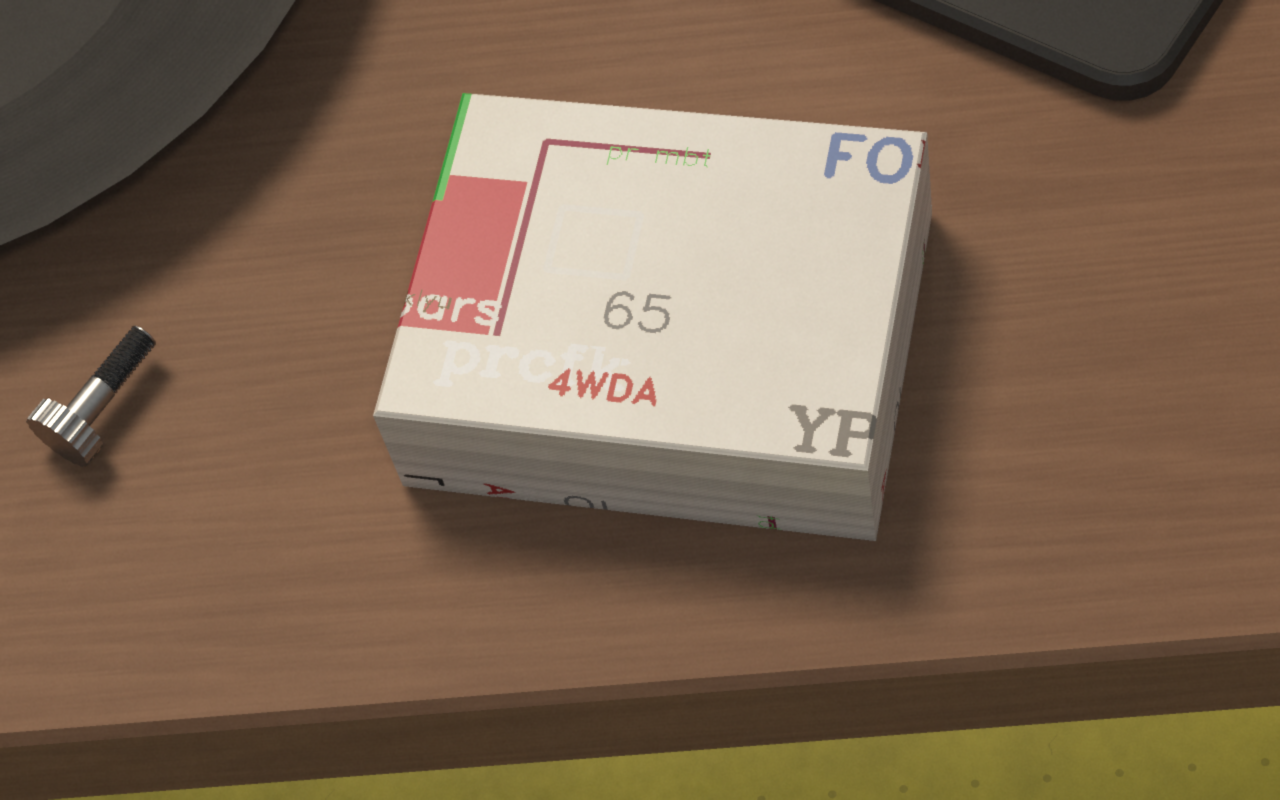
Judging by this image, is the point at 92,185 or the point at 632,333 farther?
the point at 92,185

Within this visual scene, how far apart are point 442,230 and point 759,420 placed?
0.241ft

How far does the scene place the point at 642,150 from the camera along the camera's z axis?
0.510m

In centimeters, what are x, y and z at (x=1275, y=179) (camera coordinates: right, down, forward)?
(12.2, -4.2, 52.2)

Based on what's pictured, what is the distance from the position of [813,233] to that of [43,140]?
16.3 centimetres

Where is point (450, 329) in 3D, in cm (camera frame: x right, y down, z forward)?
(-3.4, -1.3, 49.5)

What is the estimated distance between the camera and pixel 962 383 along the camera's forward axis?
509 millimetres

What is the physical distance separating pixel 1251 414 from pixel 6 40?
0.269m

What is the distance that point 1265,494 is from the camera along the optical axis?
48.9 centimetres

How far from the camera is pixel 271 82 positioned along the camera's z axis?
566mm

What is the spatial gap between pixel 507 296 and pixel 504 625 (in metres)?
0.060

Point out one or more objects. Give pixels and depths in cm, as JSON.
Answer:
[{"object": "box", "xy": [662, 314], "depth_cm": 49.1}]

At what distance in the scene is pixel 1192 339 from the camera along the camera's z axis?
0.507 metres

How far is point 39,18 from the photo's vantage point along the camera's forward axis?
22.72 inches

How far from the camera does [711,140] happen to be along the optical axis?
0.509 metres

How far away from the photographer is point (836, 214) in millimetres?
497

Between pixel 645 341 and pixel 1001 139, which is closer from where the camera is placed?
pixel 645 341
